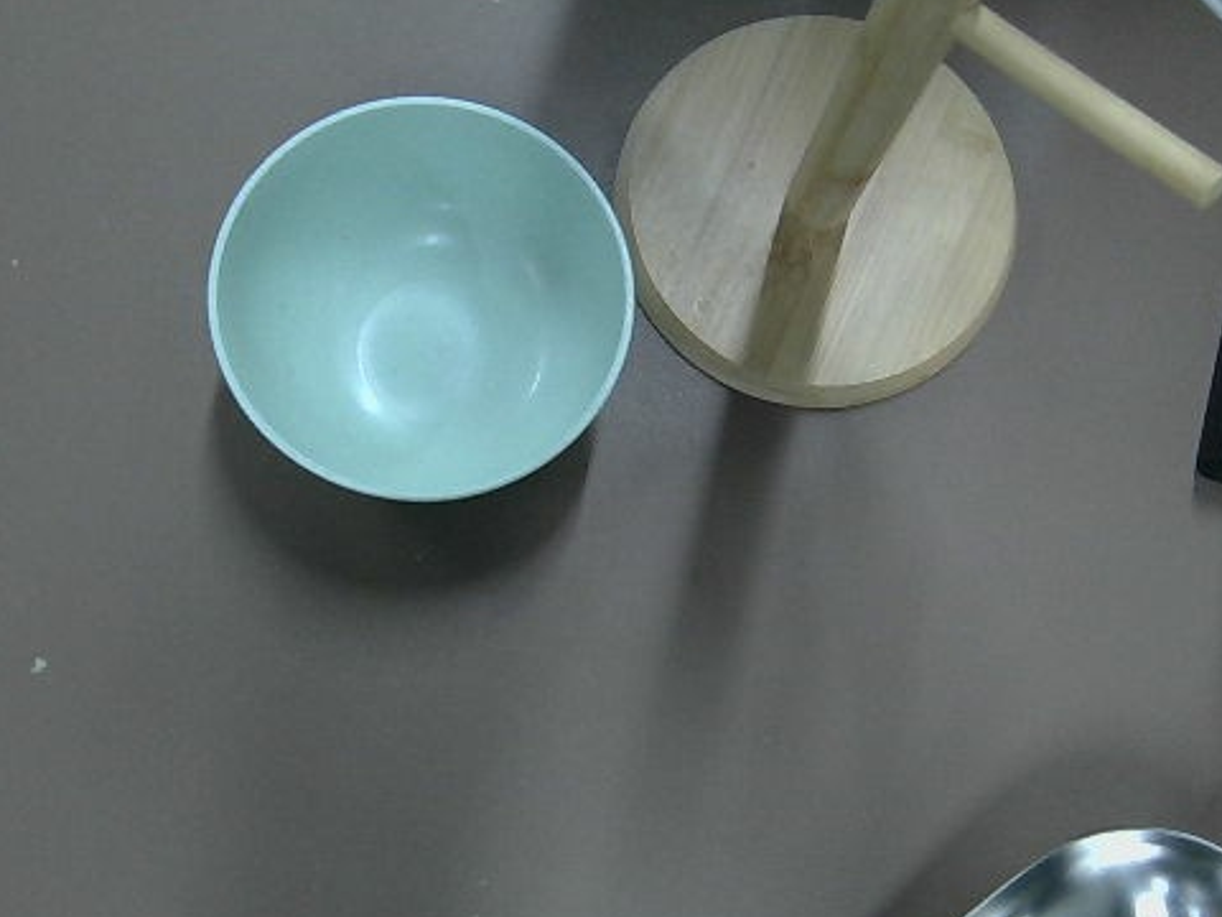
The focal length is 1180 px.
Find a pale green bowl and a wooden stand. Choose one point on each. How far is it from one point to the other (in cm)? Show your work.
Pale green bowl: at (418, 281), depth ≈ 41.9 cm
Wooden stand: at (815, 192), depth ≈ 40.2 cm
Gap across the image ≈ 14.0 cm
Depth gap = 41.9 − 40.2 = 1.7 cm
Total distance = √(gap across the image² + depth gap²) = √(14.0² + 1.7²) = 14.1 cm
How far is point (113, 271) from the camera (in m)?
0.426
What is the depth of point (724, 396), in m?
0.431
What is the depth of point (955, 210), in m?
0.434
